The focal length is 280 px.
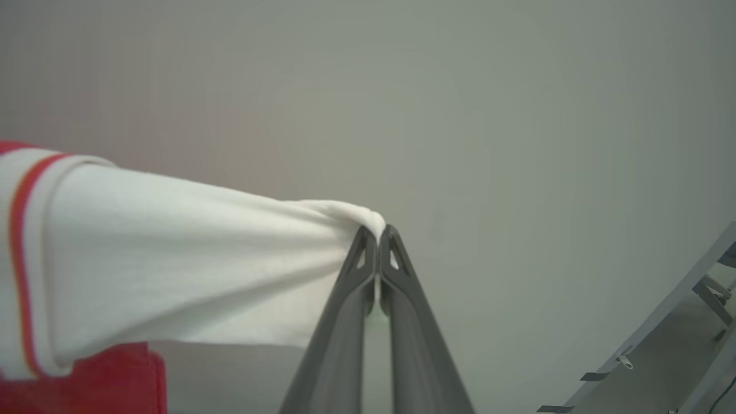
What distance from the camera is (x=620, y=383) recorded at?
0.846 m

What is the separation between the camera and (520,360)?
1.270ft

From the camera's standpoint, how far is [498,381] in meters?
0.384

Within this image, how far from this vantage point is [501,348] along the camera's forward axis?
0.382 m
